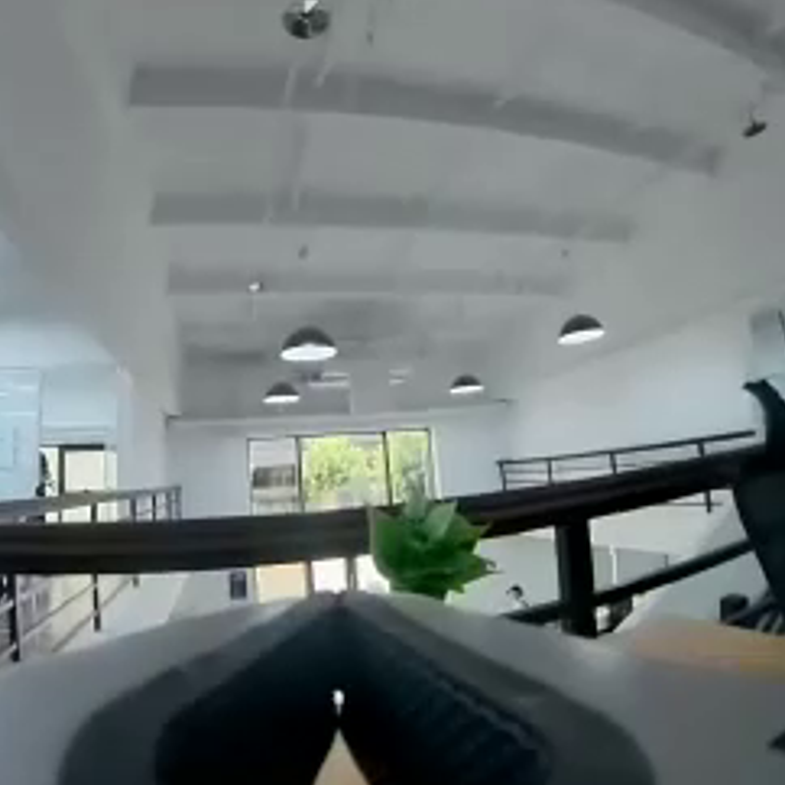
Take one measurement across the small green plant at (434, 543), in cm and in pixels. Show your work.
Physical size ≈ 11.1 cm
Endpoints: (380, 573), (471, 523)
Size in pixels = √((471 - 380)² + (573 - 523)²) = 104 px
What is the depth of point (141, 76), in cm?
299.4
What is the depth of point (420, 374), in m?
6.445
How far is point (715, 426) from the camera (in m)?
4.376
